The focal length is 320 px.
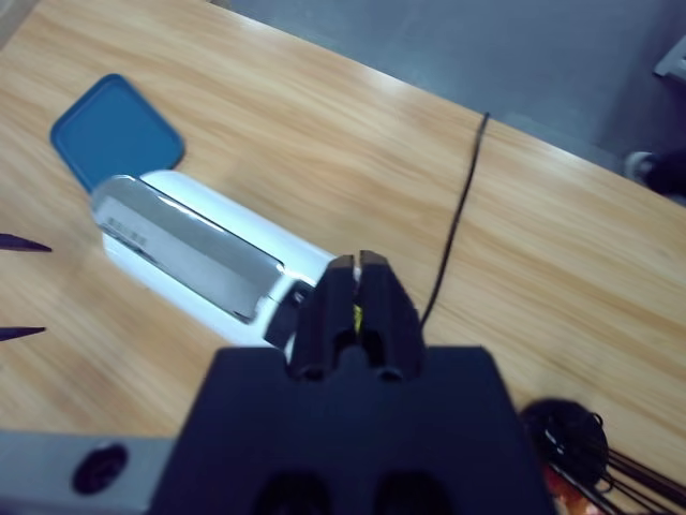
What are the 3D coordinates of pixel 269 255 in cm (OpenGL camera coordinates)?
(-6.1, 1.2, -23.6)

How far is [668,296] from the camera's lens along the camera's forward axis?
0.390m

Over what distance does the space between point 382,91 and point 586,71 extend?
122.7 cm

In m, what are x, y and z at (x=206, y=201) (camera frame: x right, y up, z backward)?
(-0.117, 0.058, -0.257)

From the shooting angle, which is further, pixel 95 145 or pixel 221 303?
pixel 95 145

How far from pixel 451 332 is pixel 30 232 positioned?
26.90 inches

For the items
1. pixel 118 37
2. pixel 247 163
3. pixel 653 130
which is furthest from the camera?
pixel 653 130

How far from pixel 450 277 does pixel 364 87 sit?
1.044ft

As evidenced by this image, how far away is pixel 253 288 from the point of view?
0.739ft

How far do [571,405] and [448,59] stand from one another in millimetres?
1356

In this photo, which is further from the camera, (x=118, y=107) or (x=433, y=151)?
(x=118, y=107)

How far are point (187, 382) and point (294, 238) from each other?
0.315 metres

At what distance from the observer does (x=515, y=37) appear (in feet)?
4.122

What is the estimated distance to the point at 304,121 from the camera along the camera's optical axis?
1.611ft

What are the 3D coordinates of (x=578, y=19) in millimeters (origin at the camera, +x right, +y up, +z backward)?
(914, 1018, -1239)

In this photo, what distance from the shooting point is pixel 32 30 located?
59.7 cm

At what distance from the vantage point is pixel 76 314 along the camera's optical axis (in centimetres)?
47.8

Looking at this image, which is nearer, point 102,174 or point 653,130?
point 102,174

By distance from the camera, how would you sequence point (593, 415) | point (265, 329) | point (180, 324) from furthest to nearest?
point (180, 324) → point (593, 415) → point (265, 329)

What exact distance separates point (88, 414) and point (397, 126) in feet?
2.012

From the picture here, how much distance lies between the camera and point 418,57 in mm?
1286

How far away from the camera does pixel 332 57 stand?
0.505 m

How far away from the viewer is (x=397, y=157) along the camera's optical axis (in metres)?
0.464
